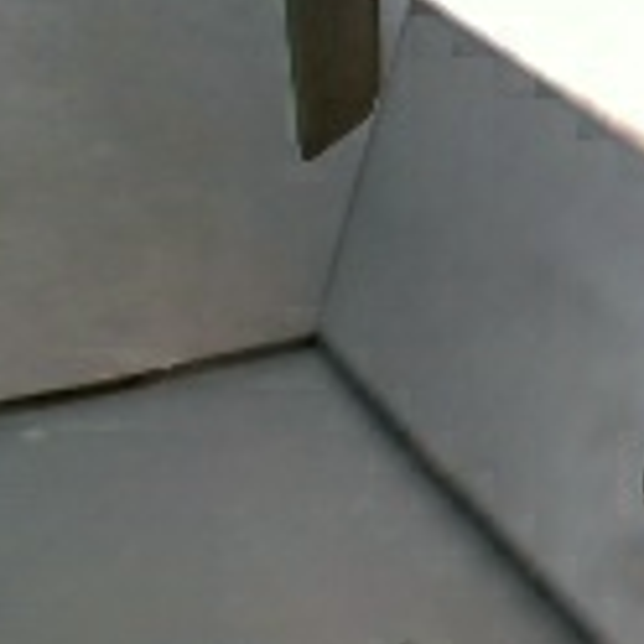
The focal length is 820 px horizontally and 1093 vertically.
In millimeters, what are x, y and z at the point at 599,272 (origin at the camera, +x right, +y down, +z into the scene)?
(164, -22, 468)

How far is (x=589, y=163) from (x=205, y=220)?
0.236m

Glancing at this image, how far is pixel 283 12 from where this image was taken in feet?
0.505

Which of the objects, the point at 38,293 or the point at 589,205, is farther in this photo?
the point at 589,205

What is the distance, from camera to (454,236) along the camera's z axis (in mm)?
519

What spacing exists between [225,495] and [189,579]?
0.167 ft

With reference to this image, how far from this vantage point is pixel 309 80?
0.160 meters

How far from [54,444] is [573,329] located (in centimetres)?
28.1

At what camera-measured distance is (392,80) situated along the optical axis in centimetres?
59.8

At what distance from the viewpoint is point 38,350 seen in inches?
16.80

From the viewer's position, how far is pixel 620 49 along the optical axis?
571 mm

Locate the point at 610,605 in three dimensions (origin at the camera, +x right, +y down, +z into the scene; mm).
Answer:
(145, 107, 389)

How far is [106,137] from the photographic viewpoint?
0.467 metres

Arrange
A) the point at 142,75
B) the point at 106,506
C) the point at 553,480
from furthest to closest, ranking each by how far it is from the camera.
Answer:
the point at 142,75 → the point at 553,480 → the point at 106,506

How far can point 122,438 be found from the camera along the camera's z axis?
428 mm

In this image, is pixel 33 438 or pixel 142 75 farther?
pixel 142 75

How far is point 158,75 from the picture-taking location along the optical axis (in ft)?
1.613

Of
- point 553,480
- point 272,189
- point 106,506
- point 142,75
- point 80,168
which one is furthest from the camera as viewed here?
point 272,189

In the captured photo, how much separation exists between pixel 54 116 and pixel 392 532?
23.8 cm

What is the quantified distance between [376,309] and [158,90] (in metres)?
0.159

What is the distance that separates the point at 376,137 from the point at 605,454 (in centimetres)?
24.5

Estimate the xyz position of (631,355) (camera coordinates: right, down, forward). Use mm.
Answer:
(173, 13, 439)
